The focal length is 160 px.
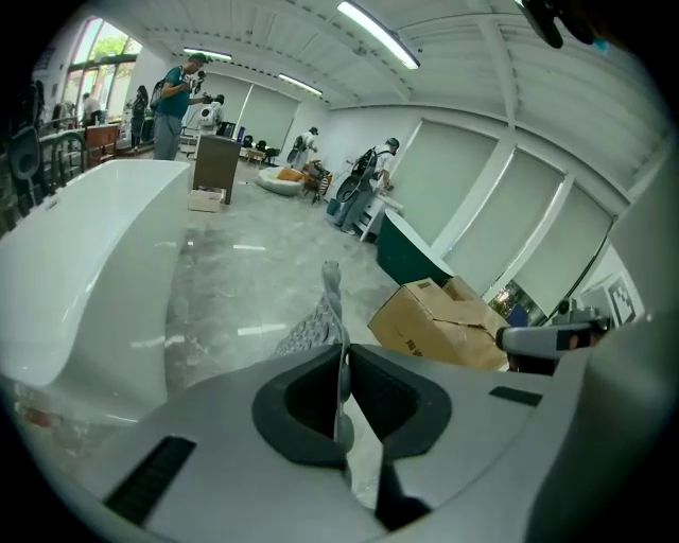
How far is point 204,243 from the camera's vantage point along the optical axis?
107.2cm

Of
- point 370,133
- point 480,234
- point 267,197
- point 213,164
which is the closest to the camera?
point 213,164

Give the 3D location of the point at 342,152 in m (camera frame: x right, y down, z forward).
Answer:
(0.034, -3.108, 3.778)

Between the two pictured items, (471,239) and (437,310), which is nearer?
(437,310)

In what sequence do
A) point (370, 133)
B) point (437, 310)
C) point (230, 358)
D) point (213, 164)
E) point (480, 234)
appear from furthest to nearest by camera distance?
1. point (370, 133)
2. point (480, 234)
3. point (213, 164)
4. point (437, 310)
5. point (230, 358)

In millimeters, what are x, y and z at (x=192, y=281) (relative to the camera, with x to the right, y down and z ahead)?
(-943, 93, 800)

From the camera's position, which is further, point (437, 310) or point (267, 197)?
point (267, 197)

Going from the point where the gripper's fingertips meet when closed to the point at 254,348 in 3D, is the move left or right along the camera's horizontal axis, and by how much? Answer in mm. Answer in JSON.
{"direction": "left", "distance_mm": 461}

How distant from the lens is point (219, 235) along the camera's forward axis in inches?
47.99

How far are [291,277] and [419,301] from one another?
3.175 ft

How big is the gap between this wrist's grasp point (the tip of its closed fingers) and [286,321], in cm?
94.8

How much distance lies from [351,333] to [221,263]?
1088mm

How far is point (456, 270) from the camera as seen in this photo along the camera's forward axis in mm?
2075

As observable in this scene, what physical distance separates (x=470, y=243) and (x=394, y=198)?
5.259 feet

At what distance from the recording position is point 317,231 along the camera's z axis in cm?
220.4

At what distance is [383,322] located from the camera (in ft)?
3.660

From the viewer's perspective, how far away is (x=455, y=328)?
2.449 feet

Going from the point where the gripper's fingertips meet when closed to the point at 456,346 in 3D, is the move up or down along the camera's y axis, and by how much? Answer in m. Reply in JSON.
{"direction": "down", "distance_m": 0.380}

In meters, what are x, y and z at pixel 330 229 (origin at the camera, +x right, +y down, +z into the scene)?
(-0.164, -0.592, 2.480)

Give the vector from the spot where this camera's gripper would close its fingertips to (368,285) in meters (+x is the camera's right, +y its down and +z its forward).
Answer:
(0.290, 0.149, 1.579)

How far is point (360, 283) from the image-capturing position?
1.654 metres

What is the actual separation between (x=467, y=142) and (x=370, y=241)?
7.766ft

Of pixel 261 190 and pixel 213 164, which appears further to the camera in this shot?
pixel 261 190

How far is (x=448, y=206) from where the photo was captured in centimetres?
211.0

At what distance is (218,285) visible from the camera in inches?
34.73

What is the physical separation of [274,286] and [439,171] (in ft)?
9.603

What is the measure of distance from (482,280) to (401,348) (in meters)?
1.811
